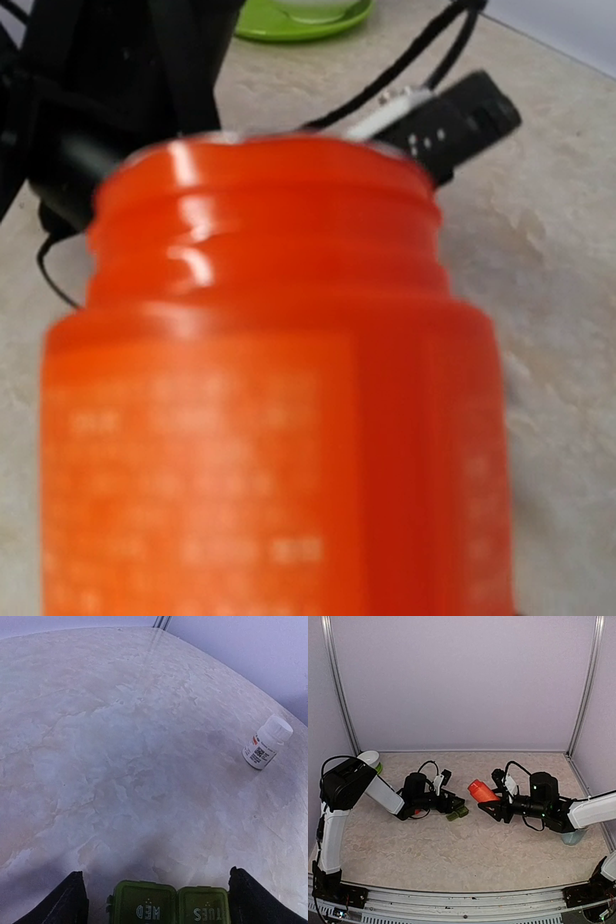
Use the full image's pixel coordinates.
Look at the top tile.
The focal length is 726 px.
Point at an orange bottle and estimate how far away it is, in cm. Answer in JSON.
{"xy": [279, 403], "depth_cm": 6.1}
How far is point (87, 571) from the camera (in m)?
0.067
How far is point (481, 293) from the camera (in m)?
0.365
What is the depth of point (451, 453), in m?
0.065
